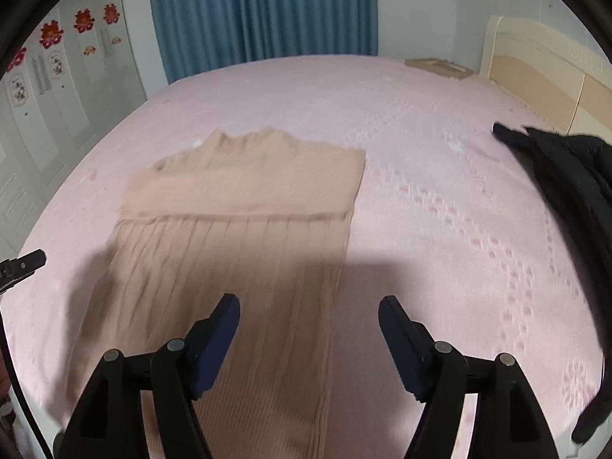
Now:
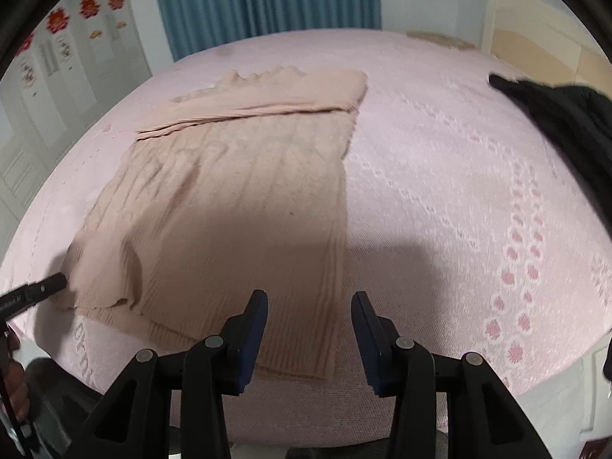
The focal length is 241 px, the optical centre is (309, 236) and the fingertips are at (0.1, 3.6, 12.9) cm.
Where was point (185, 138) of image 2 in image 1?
[169, 239]
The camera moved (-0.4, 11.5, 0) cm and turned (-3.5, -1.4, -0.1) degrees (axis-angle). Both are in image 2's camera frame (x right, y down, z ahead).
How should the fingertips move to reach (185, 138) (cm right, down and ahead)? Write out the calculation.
Match in image 1: (169, 239)
Lens distortion: too large to triangulate
Depth: about 26.3 cm
Right of the camera: about -16.0 cm
Down from the camera: about -12.7 cm
Offset = (right, down, depth) - fingertips = (-16.0, -12.7, 26.3) - (0.1, 3.6, 12.9) = (-16.1, -16.3, 13.4) cm
Would closing now pinch that exact spot? no
